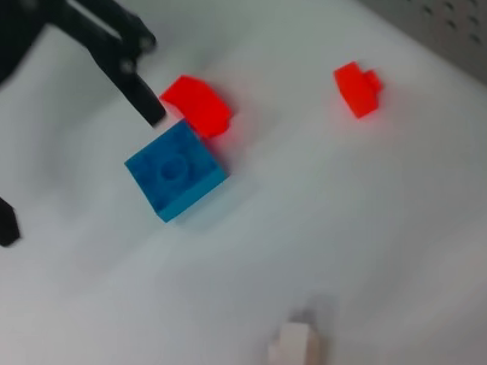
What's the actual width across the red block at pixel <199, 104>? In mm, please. That'd be about 17 mm.
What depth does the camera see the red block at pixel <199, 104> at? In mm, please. 308 mm or so.
